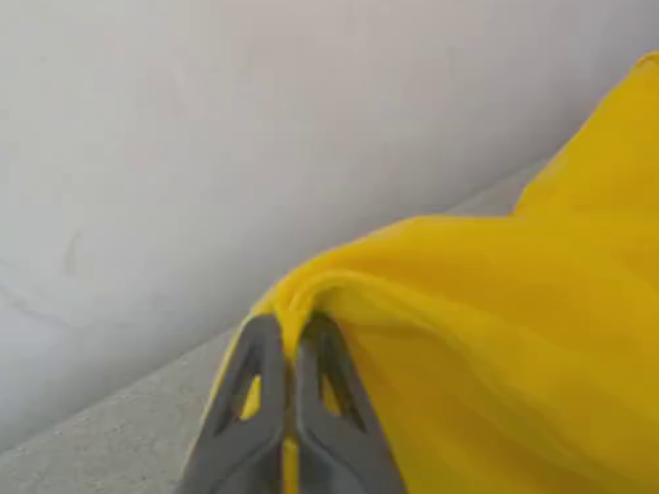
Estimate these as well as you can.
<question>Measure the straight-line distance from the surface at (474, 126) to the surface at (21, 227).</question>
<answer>250 mm</answer>
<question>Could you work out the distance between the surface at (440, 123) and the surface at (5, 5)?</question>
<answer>227 mm</answer>
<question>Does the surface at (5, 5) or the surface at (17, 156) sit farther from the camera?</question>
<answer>the surface at (17, 156)</answer>
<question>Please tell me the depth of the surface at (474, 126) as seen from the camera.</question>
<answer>382 mm</answer>
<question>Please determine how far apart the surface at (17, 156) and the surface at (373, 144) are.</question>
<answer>179 mm</answer>
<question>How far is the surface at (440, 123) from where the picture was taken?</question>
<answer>369 mm</answer>
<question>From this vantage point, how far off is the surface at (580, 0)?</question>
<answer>346 mm</answer>
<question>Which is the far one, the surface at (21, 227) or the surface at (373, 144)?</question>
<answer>the surface at (373, 144)</answer>
